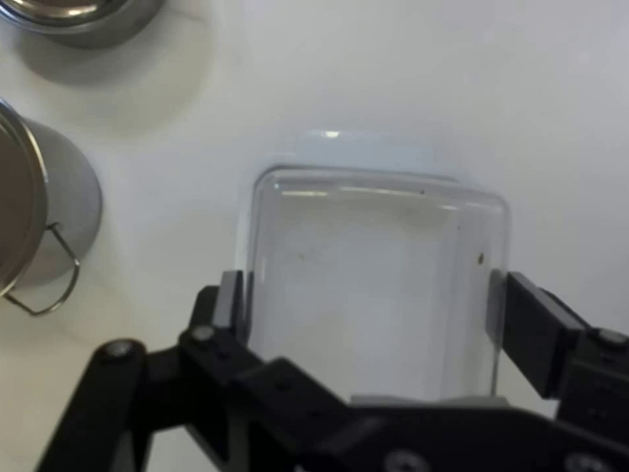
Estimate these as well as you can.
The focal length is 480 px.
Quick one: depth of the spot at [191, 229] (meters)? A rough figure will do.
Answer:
0.27 m
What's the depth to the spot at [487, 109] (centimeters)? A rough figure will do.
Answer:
27 cm
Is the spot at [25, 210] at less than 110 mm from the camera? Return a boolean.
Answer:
false
